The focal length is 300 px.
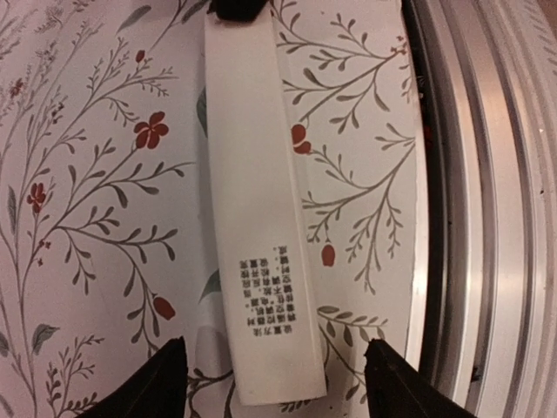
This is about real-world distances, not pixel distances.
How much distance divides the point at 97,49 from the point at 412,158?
0.179 metres

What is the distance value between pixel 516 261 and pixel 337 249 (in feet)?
0.309

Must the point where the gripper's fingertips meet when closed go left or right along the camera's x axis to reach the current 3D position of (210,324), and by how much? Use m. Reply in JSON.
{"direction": "left", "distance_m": 0.026}

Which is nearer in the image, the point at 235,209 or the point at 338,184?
the point at 235,209

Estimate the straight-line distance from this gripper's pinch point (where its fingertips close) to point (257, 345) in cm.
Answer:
1.5

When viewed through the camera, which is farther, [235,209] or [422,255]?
[422,255]

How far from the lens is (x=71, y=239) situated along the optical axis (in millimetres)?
116

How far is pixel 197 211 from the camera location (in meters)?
0.118

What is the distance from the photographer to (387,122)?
0.124 m

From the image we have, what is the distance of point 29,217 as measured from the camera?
4.64 inches

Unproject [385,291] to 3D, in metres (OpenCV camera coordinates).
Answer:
(0.044, 0.035, 0.111)

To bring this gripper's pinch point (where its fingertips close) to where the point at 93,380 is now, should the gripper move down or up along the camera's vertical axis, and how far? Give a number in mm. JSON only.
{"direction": "down", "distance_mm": 30}

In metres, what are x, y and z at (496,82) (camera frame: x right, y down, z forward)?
(0.127, -0.070, 0.129)

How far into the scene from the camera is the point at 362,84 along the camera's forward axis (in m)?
0.128

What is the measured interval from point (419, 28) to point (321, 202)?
0.403ft

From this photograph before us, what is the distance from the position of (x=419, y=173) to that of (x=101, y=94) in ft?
0.529

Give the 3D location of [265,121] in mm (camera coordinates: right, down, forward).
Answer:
(-3, -28, 98)

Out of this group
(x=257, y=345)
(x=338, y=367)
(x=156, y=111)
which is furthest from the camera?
(x=156, y=111)

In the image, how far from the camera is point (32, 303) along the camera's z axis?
0.110 meters

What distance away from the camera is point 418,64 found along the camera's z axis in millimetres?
134

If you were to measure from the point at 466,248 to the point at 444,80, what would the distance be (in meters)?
0.087

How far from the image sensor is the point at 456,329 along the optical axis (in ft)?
0.354

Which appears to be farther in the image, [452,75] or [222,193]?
[452,75]

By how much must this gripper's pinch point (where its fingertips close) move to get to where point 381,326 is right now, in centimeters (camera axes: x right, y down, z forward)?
(4.2, -0.3, 1.5)

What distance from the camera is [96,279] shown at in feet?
0.369

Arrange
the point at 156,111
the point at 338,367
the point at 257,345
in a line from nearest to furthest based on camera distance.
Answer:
the point at 257,345
the point at 338,367
the point at 156,111

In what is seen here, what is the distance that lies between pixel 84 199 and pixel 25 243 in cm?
4.7
